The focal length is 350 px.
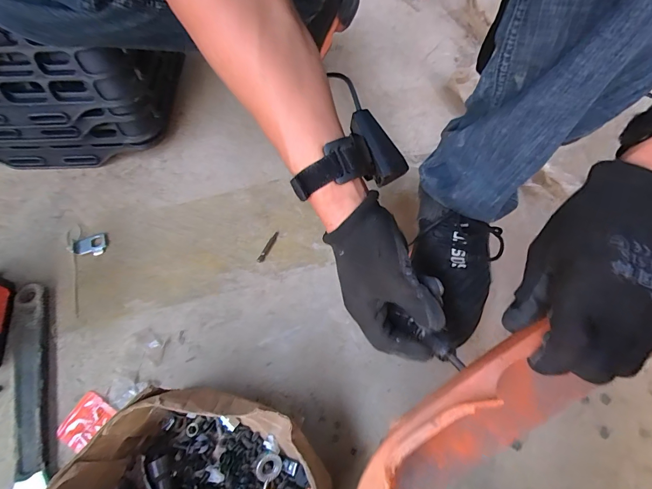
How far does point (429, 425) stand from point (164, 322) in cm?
33.4

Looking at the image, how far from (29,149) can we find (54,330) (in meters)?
0.28

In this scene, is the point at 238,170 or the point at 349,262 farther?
the point at 238,170

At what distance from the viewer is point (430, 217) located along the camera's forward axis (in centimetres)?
41.1

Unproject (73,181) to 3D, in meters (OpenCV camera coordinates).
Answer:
(-0.372, -0.093, 0.518)

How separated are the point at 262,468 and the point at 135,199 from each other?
1.278ft

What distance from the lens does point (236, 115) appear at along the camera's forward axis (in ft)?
1.87

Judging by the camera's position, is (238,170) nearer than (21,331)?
No

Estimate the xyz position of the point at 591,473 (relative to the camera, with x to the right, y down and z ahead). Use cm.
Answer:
(28.1, 24.2, 37.2)

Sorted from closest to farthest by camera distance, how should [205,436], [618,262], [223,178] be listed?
1. [618,262]
2. [205,436]
3. [223,178]

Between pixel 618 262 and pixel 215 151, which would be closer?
pixel 618 262

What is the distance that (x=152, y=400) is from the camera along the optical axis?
0.989ft

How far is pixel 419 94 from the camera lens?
614 mm

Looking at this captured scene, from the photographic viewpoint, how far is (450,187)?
1.171 feet

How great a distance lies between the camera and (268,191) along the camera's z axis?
513 millimetres

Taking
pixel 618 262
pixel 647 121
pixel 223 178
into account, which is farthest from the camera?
pixel 223 178

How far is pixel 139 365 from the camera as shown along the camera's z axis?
1.311 ft

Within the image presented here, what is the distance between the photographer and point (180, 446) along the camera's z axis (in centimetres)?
35.7

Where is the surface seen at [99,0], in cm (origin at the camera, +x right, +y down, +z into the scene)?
(-18.3, -19.8, 28.5)

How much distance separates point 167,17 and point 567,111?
354mm

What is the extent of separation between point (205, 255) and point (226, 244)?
30mm

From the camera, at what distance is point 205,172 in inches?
20.86

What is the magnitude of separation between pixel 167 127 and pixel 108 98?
102mm
